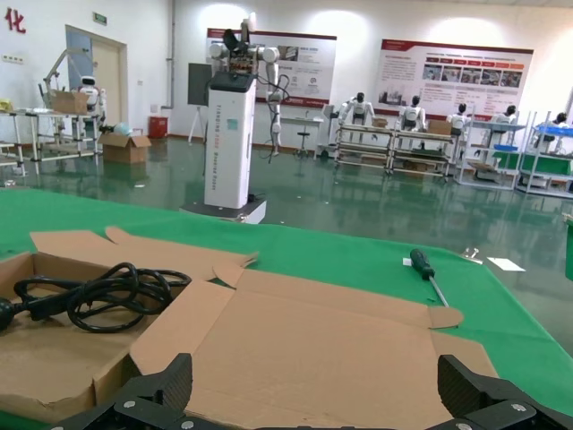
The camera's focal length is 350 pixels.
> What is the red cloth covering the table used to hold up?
The cloth is green, not red.
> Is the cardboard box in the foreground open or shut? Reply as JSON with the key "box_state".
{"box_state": "open"}
> How far from the camera would you say the broad lid panel at <314, 349> is (feet)?
Approximately 1.1 feet
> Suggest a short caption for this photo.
Cardboard box on a robotics lab table
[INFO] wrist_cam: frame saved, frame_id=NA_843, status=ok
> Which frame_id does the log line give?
The log line gives the frame_id as NA_843.
> From this vantage point, how far off is the point at <226, 151> (feet)?
Approximately 8.3 feet
